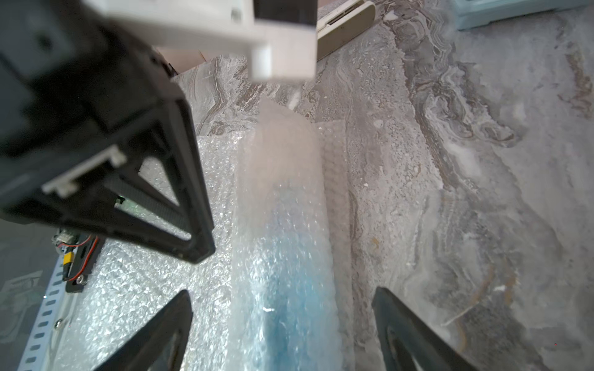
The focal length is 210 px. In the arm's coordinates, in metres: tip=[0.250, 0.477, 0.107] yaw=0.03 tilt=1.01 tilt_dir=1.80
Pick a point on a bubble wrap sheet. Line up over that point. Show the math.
Bubble wrap sheet: pixel (137, 279)
Spot straight below the gripper: (320, 305)
Gap right in the image ≈ -0.210 m
Gap up in the image ≈ 0.024 m
Image right, in the arm's axes = (cos(yaw), sin(yaw)) = (cos(0.03), sin(0.03)) = (1.000, 0.030)
Image up, in the arm's axes = (-sin(yaw), cos(yaw)) = (-0.030, 1.000)
Move = gap right × image right + gap up × image up = -0.210 × (1.000, 0.030) + 0.024 × (-0.030, 1.000) = (-0.211, 0.018) m
Goal = tip + move = (0.250, 0.477) + (-0.211, 0.018) = (0.039, 0.495) m
Length of the move = √((-0.211)² + 0.018²) = 0.212 m
Lined up to begin with (within 0.02 m)? 0.212 ≥ 0.02, so no
